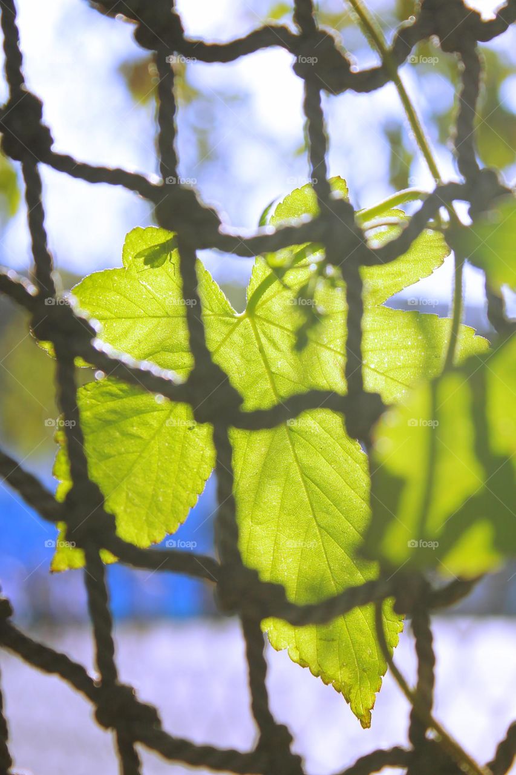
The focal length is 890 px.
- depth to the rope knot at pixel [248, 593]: 9 in
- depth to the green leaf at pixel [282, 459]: 10 in
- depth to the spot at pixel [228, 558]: 9 in
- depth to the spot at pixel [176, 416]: 10 in
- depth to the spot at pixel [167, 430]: 10 in
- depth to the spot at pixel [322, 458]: 10 in
